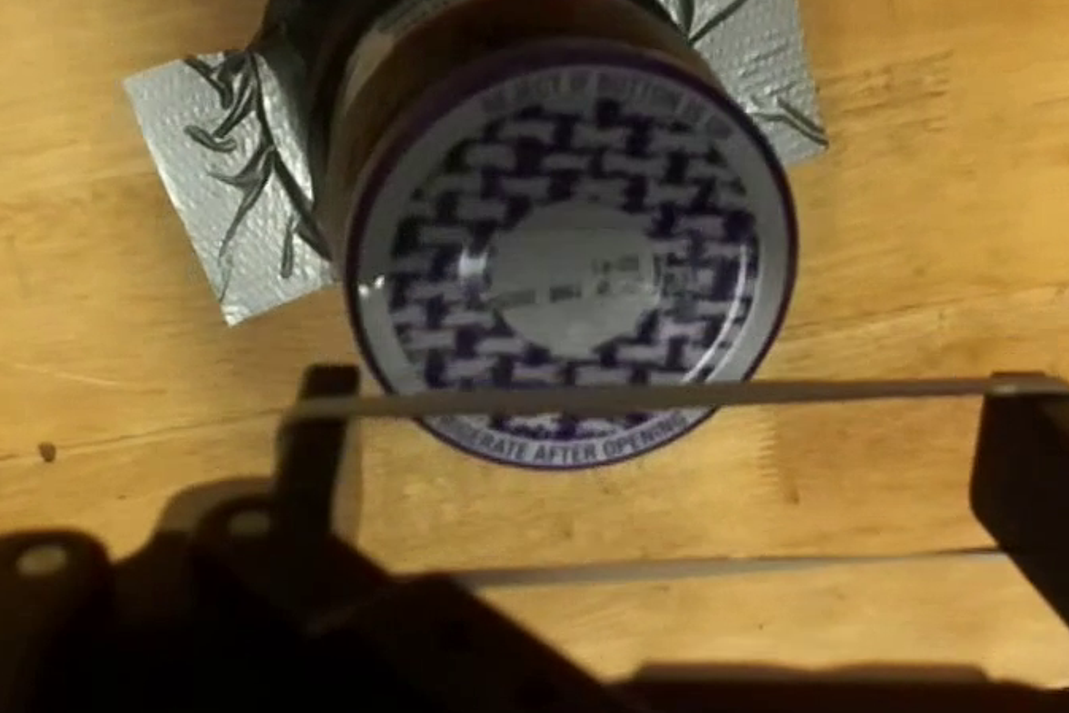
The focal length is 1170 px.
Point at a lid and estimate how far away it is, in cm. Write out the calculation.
Location: (571, 218)
Opposite edges: (351, 220), (790, 205)
Span in the image = sqrt((790 - 351)^2 + (220 - 205)^2) = 439 px
Real span ≈ 6.7 cm
Depth = focal length * real span / span in the image = 1170 * 6.7 / 439 = 17.9 cm
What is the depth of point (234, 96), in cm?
28.5
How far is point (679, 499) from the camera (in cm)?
34.5
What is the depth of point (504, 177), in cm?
17.4
